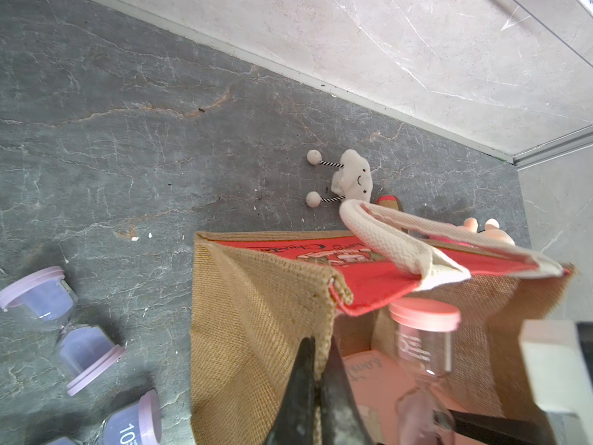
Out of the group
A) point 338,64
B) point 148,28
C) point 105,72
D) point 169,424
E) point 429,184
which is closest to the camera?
point 169,424

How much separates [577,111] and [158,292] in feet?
2.71

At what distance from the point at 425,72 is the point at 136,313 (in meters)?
0.54

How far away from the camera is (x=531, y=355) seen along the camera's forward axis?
0.10m

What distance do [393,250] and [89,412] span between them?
1.041ft

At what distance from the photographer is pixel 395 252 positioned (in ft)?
0.40

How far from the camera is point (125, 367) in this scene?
27.4 cm

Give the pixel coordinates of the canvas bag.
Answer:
(256, 308)

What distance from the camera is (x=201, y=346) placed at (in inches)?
10.04

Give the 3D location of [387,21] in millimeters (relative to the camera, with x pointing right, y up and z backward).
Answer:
(131, 270, -336)

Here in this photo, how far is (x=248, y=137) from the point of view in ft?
1.19

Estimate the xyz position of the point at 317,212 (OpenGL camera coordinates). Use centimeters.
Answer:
(3.5, 1.5, -38.2)

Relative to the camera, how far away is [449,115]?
0.51 meters

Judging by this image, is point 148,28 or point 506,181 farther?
point 506,181

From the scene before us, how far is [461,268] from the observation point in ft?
0.40

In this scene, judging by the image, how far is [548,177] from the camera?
1.929ft

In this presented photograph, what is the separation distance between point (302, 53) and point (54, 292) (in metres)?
0.41

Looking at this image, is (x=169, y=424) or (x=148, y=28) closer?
(x=169, y=424)
